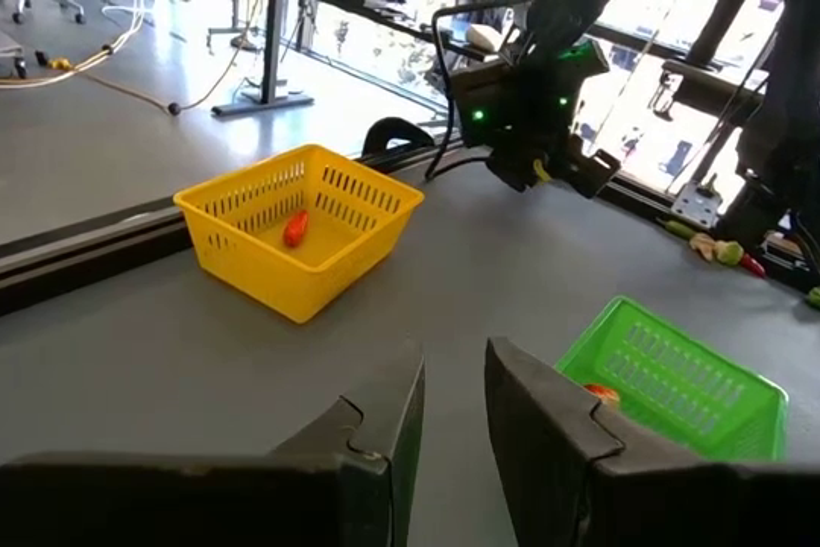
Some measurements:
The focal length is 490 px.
Depth-wise, along the approach, the yellow basket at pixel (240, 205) lies in front of the fingers by 26.6 centimeters.
Along the tool axis, the red pepper at pixel (295, 230) sits beyond the tool tip by 28.5 centimeters.
The left/right displacement of the yellow basket relative to the tool tip is 13.2 centimeters to the left.
